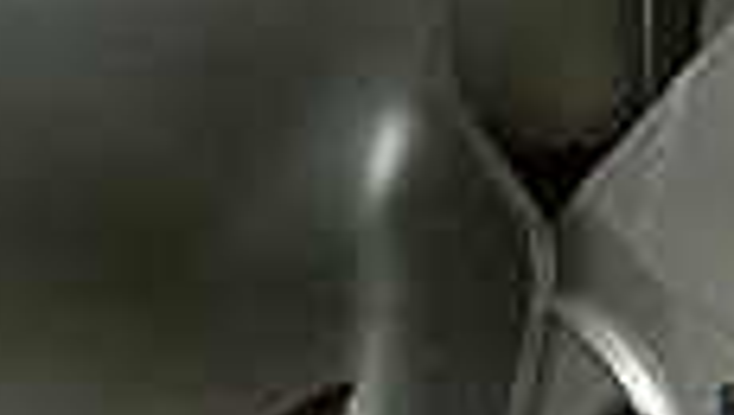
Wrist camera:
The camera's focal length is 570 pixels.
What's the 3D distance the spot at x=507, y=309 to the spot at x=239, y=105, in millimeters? About 96 millimeters.
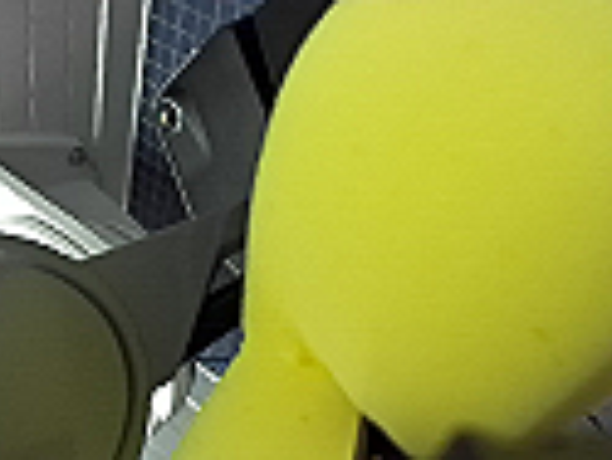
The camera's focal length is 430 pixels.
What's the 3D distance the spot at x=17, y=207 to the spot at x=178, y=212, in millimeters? About 449 millimeters.
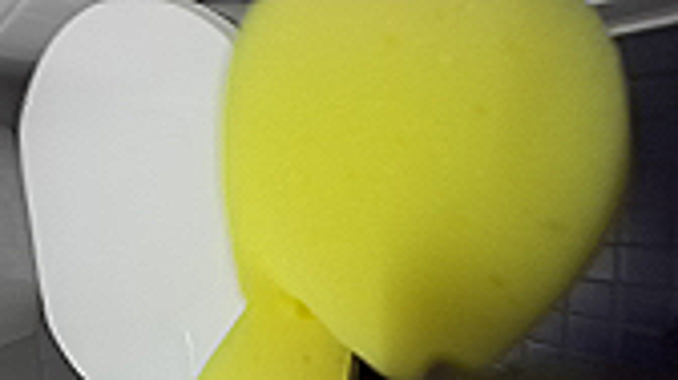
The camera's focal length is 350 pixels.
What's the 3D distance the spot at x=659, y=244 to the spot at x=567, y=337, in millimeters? About 167 millimeters.
